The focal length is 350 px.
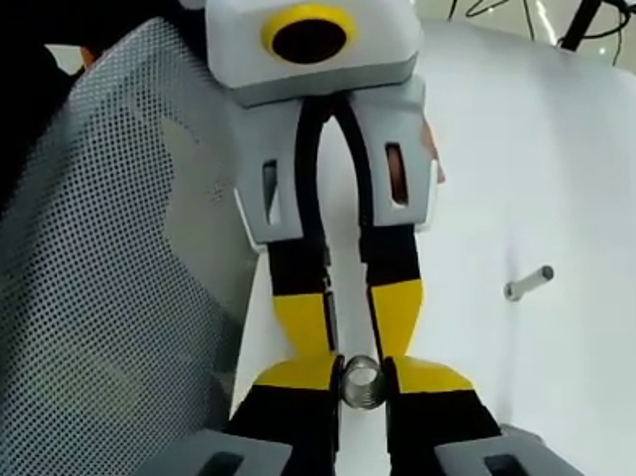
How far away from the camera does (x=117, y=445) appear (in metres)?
0.173

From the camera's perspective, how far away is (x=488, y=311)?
244mm

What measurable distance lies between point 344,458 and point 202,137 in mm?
260

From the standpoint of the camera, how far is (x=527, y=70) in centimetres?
34.0

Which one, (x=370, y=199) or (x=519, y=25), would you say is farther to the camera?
(x=519, y=25)

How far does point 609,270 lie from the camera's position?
241mm

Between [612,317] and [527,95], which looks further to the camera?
[527,95]

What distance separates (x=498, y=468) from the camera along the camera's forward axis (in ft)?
0.168

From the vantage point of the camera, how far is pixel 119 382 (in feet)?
0.614

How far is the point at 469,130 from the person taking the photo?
0.310 m

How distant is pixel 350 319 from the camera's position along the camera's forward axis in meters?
0.254

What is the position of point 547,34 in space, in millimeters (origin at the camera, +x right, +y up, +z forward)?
(1377, 1227, 1482)

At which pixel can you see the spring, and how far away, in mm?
(360, 379), 117 mm

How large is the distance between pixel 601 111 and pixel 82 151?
0.535 metres

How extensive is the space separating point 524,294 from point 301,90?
0.238 metres

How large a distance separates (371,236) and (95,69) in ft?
0.616

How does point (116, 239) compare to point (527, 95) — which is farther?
point (527, 95)

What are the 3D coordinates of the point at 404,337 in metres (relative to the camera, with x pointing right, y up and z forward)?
(0.034, -0.041, 0.133)
